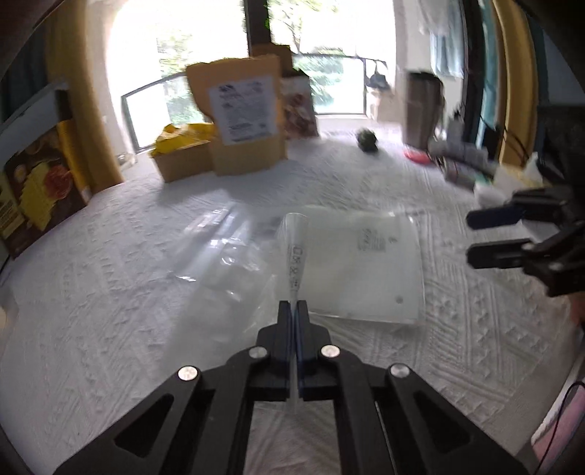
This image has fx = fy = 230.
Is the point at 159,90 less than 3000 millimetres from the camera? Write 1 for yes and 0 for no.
1
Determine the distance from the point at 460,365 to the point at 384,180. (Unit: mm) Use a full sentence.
The point at 384,180 lies at a distance from the point at 460,365 of about 248 millimetres.
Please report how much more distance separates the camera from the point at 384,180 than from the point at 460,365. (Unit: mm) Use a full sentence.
The additional distance from the camera to the point at 384,180, beyond the point at 460,365, is 178 millimetres.
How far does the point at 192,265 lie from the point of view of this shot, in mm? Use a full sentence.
By my estimate, the point at 192,265 is 194 millimetres from the camera.
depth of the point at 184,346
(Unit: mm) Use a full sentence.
The point at 184,346 lies at roughly 136 millimetres from the camera.
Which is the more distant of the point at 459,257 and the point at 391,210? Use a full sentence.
Between the point at 459,257 and the point at 391,210, the object deeper in the scene is the point at 391,210.
